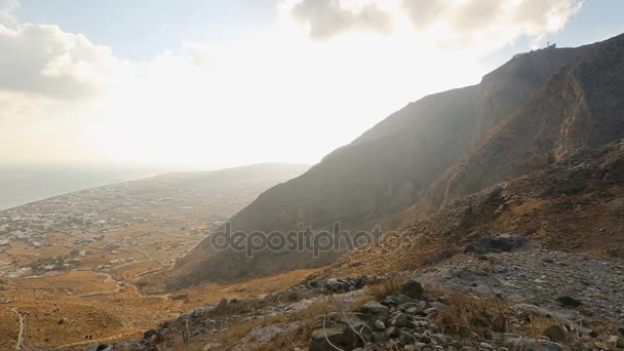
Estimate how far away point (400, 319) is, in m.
5.510
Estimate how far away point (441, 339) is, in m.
4.832
